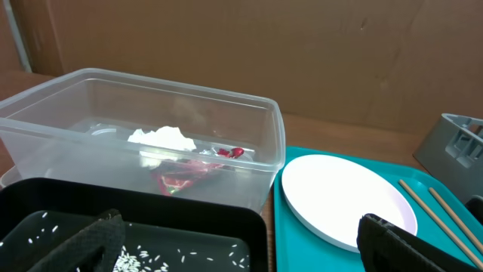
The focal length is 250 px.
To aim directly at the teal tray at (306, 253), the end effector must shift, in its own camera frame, down.
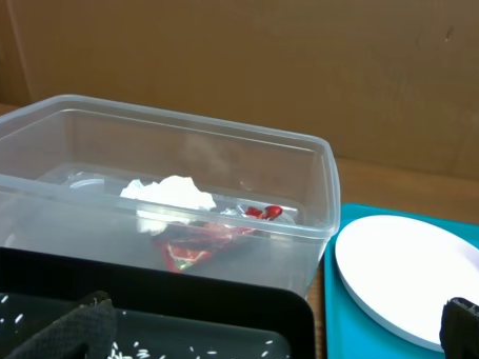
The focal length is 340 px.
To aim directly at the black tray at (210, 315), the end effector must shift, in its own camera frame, down.
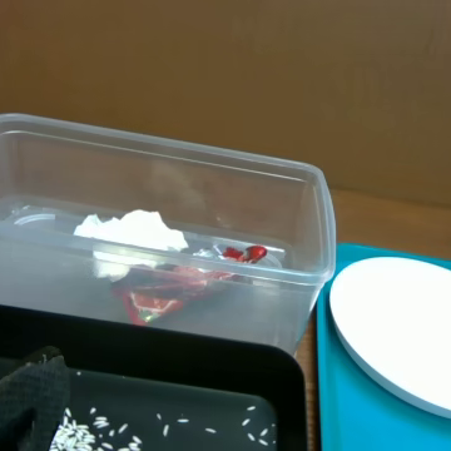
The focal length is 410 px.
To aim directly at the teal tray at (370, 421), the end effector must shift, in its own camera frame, down.
